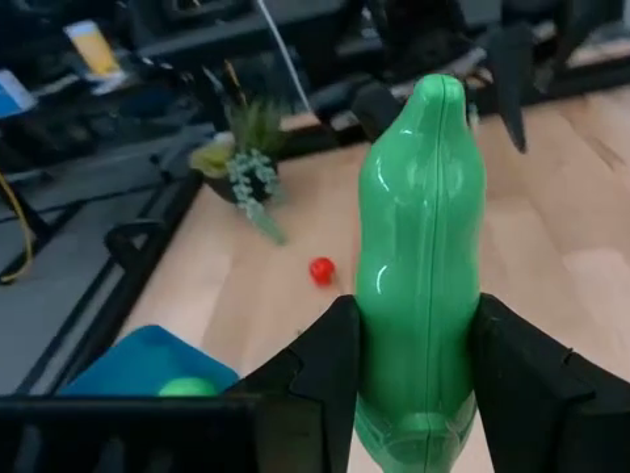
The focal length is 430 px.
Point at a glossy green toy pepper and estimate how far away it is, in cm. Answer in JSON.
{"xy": [421, 175], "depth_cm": 8.8}
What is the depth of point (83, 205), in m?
2.74
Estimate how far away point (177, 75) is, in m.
0.95
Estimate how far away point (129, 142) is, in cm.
320.0
